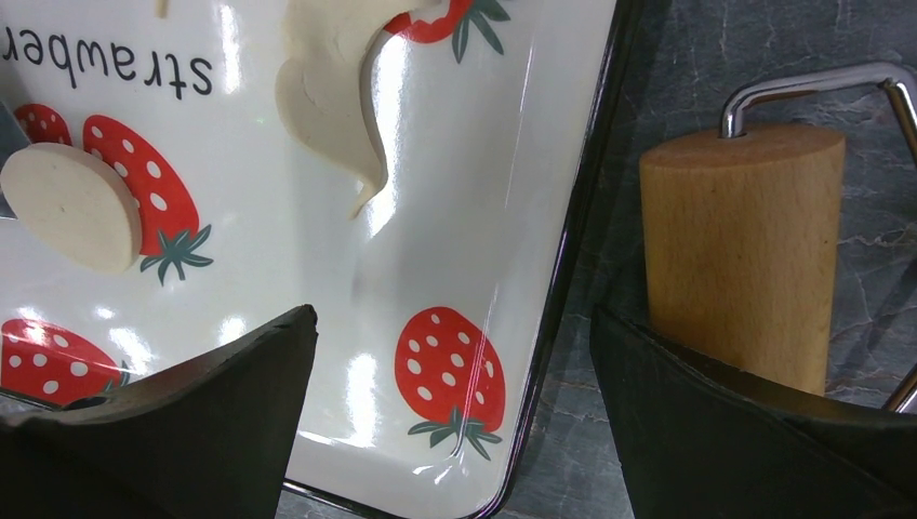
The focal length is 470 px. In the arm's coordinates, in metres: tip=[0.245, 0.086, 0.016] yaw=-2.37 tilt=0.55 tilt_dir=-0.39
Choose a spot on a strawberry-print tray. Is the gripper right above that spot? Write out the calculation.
Strawberry-print tray: pixel (430, 278)
Spot straight below the gripper: (459, 301)
Offset right in the image ≈ -0.011 m
Offset up in the image ≈ 0.008 m
Image right, in the arm's axes = (cos(yaw), sin(yaw)) = (cos(-2.37), sin(-2.37)) = (-0.717, -0.697)
Image up, in the arm's axes = (-sin(yaw), cos(yaw)) = (0.697, -0.717)
Move = offset right * image right + offset up * image up = -0.011 * (-0.717, -0.697) + 0.008 * (0.697, -0.717) = (0.013, 0.002) m
Target = tip + move = (0.245, 0.086) + (0.013, 0.002) = (0.258, 0.088) m
Distance to move = sqrt(0.013^2 + 0.002^2) = 0.013 m
Lined up (within 0.02 m)? 0.013 < 0.02, so yes
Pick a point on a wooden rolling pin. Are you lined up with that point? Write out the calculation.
Wooden rolling pin: pixel (740, 188)
Spot straight below the gripper: (459, 301)
Offset right in the image ≈ 0.066 m
Offset up in the image ≈ 0.050 m
Image right, in the arm's axes = (cos(yaw), sin(yaw)) = (cos(-2.37), sin(-2.37)) = (-0.717, -0.697)
Image up, in the arm's axes = (-sin(yaw), cos(yaw)) = (0.697, -0.717)
Move = offset right * image right + offset up * image up = 0.066 * (-0.717, -0.697) + 0.050 * (0.697, -0.717) = (-0.012, -0.082) m
Target = tip + move = (0.245, 0.086) + (-0.012, -0.082) = (0.233, 0.004) m
Distance to move = sqrt((-0.012)^2 + (-0.082)^2) = 0.083 m
Lined up (within 0.02 m)? 0.083 >= 0.02, so no
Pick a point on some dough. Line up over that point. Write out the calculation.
Dough: pixel (68, 195)
Spot straight below the gripper: (459, 301)
Offset right in the image ≈ -0.155 m
Offset up in the image ≈ 0.030 m
Image right, in the arm's axes = (cos(yaw), sin(yaw)) = (cos(-2.37), sin(-2.37)) = (-0.717, -0.697)
Image up, in the arm's axes = (-sin(yaw), cos(yaw)) = (0.697, -0.717)
Move = offset right * image right + offset up * image up = -0.155 * (-0.717, -0.697) + 0.030 * (0.697, -0.717) = (0.132, 0.087) m
Target = tip + move = (0.245, 0.086) + (0.132, 0.087) = (0.377, 0.173) m
Distance to move = sqrt(0.132^2 + 0.087^2) = 0.158 m
Lined up before moving (within 0.02 m)? 0.158 >= 0.02, so no
